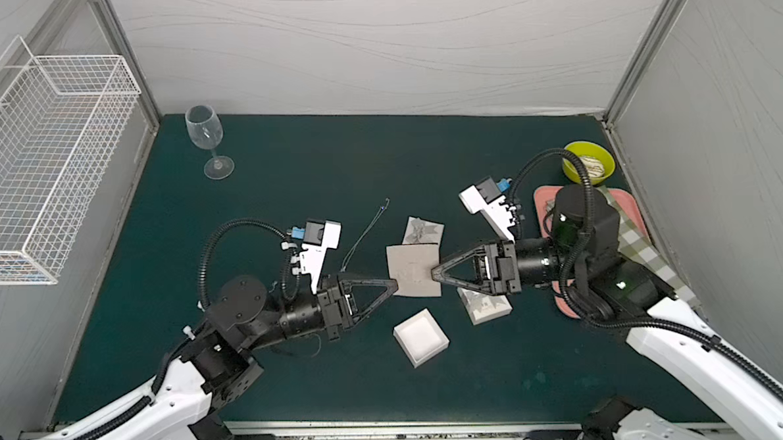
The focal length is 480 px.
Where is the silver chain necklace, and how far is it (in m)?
(358, 241), 1.012 m
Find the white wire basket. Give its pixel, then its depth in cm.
(7, 189), 70.1 cm
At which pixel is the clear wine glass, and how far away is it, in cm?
(203, 123), 98.8 cm
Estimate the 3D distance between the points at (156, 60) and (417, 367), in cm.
87.9
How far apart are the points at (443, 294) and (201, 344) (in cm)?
30.8
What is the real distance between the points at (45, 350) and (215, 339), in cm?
45.0
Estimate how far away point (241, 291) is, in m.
0.56
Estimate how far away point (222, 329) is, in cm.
53.2
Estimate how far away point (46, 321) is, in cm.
85.1
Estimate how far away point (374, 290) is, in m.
0.63
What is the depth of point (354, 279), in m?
0.63
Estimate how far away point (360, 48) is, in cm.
111.6
